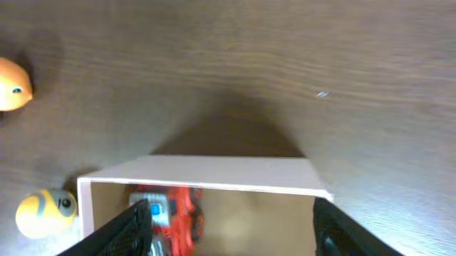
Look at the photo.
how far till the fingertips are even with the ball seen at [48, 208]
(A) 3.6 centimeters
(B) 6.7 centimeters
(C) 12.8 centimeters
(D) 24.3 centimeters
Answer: (C)
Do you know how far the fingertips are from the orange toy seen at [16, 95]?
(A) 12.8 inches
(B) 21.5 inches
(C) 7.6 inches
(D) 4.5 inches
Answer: (A)
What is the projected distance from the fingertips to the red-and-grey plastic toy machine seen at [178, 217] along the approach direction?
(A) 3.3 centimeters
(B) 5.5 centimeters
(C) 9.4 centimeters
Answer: (C)
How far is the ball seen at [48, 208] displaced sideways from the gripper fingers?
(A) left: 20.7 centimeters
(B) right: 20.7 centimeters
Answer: (A)
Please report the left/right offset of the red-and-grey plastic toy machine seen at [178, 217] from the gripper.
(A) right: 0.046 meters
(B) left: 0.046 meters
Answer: (B)
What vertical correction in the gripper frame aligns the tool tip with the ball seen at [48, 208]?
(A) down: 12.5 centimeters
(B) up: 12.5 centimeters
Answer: (A)
